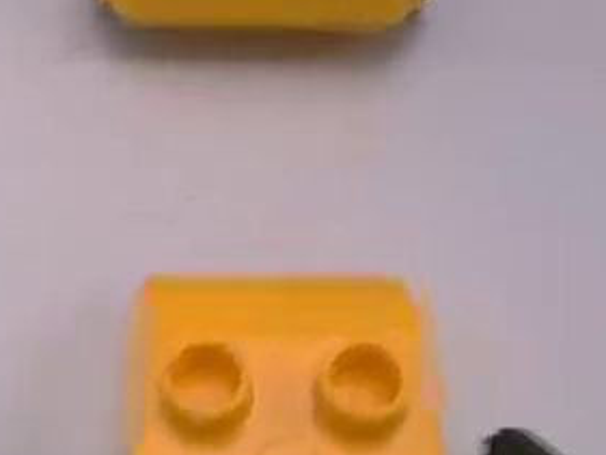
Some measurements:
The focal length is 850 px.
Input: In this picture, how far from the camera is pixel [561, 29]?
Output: 160 millimetres
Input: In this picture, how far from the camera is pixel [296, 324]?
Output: 95 millimetres
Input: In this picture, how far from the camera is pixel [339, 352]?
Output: 91 millimetres
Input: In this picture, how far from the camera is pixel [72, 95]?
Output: 141 millimetres
